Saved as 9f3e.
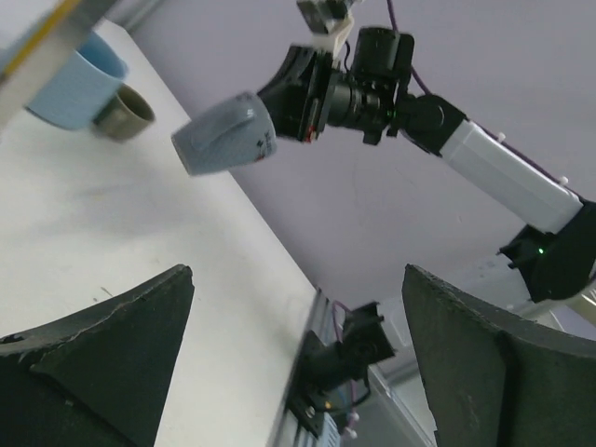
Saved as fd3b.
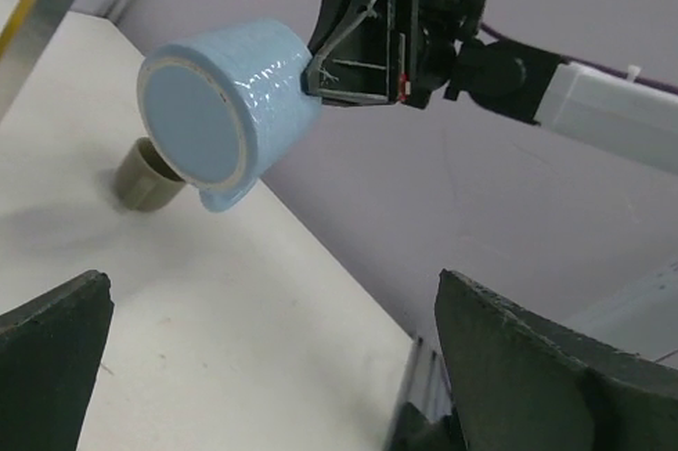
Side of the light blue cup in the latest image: left.
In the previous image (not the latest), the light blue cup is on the left.
